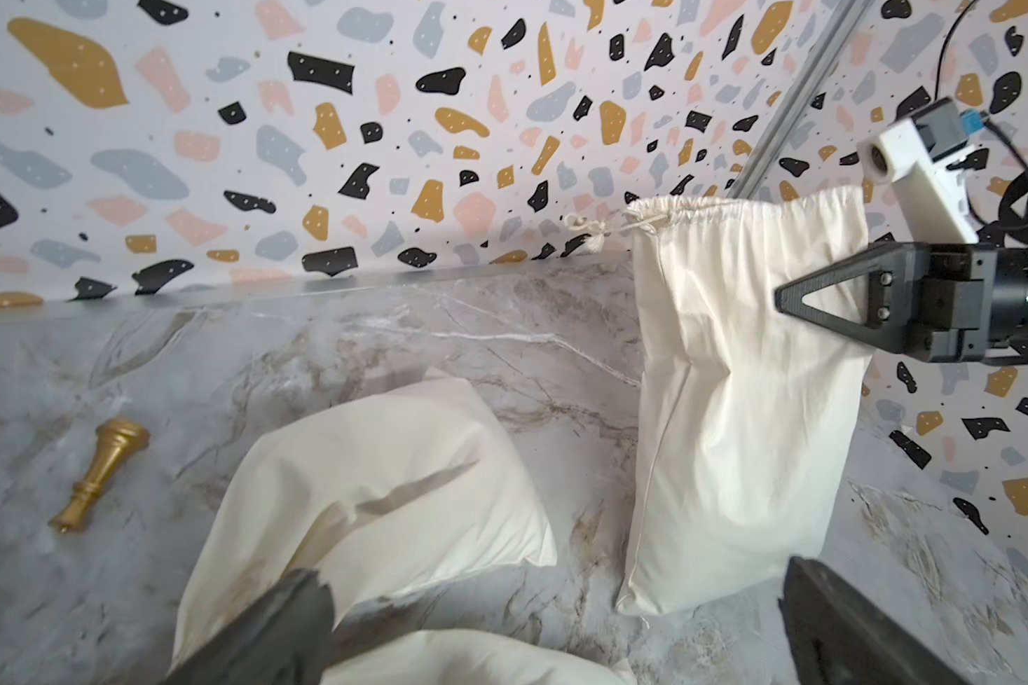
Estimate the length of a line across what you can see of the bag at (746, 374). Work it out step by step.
Real size ≈ 27.1 cm
Opposite edges: (741, 589), (751, 201)
Apparent size = √((751 − 741)² + (589 − 201)²) = 388 px
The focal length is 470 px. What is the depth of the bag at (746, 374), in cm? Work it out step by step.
Distance from the camera = focal length × real size / apparent size = 470 × 27.1 / 388 = 32.8 cm
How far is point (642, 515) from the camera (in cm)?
34.4
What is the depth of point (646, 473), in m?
0.34
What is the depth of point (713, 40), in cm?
60.0
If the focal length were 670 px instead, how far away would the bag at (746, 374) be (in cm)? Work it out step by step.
Distance from the camera = focal length × real size / apparent size = 670 × 27.1 / 388 = 46.8 cm
